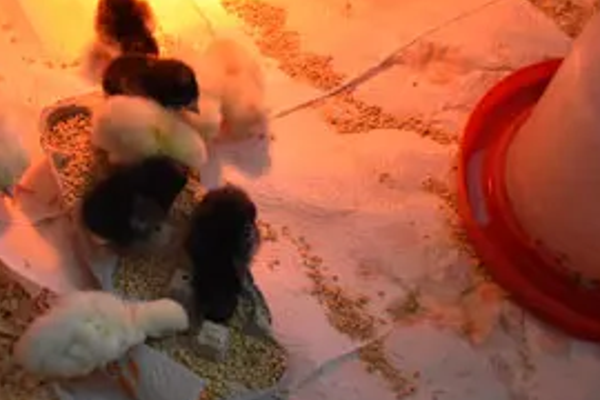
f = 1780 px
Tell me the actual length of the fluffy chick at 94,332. 9 centimeters
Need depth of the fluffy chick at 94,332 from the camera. 95 centimeters
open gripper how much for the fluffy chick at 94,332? 4 centimeters
